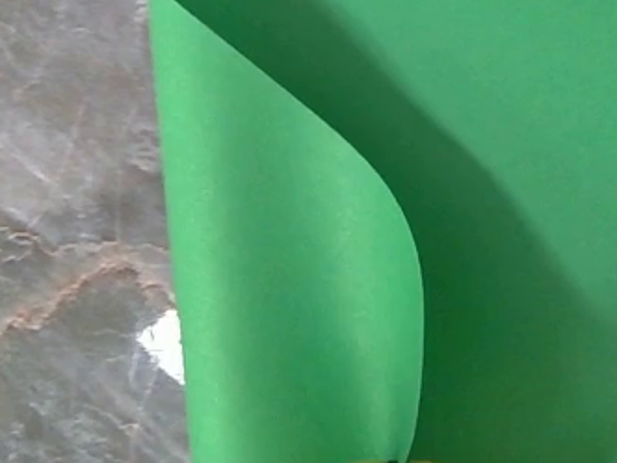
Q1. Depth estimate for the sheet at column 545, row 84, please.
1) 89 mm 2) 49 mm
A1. 1

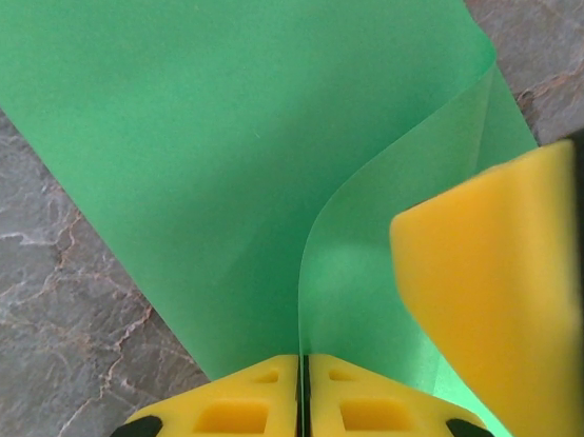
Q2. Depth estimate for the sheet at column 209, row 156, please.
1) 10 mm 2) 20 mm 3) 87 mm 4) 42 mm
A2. 3

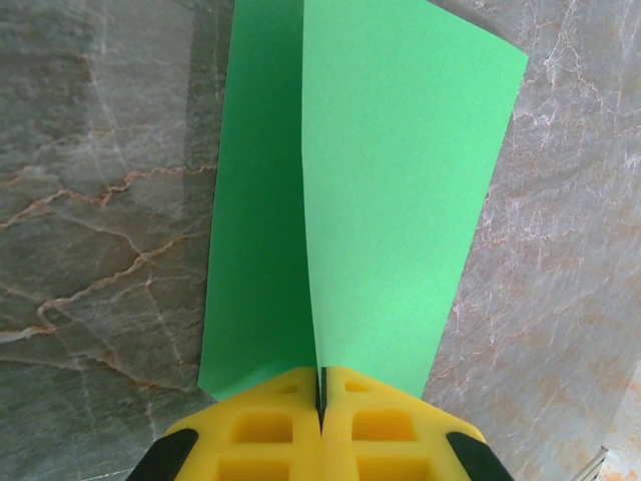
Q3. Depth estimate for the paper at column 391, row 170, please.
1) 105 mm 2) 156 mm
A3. 1

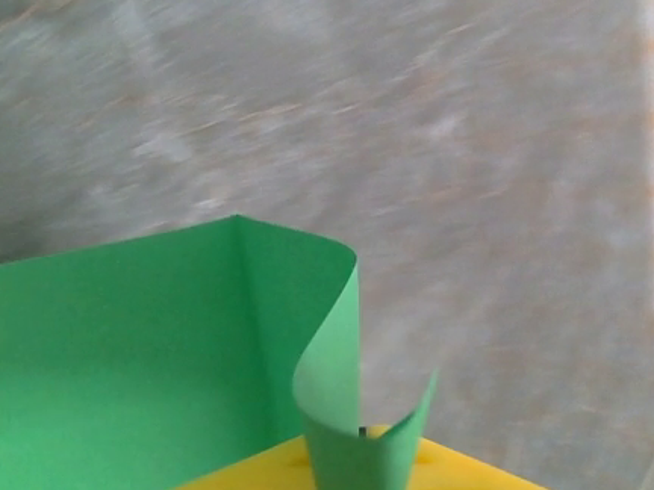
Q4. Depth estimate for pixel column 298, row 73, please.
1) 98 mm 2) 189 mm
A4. 2

